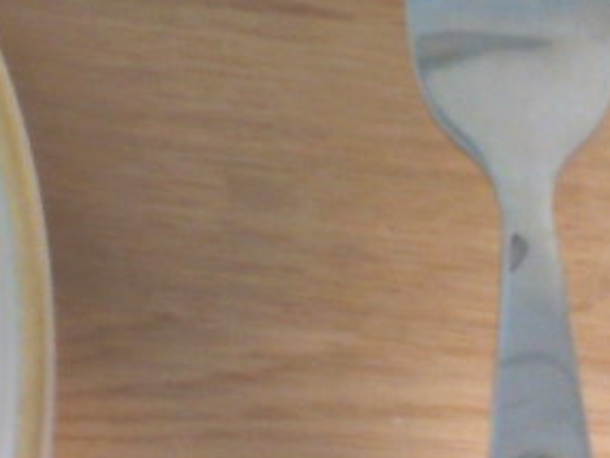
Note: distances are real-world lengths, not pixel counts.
The distance separating point (302, 82) and point (377, 403) is roughly 5.4 centimetres.
The camera sees point (302, 82) at a depth of 21.5 centimetres.
The estimated depth of point (142, 367) from the camera is 20.7 centimetres.
Relative to the camera, point (200, 431) sits at a depth of 20.6 centimetres.
From the viewpoint of this photo, point (317, 439) is 20.6 centimetres away.
The straight-line distance between point (200, 431) and point (437, 238) is 4.9 centimetres.
The distance separating point (384, 454) and point (317, 439) is roughly 1.1 centimetres.
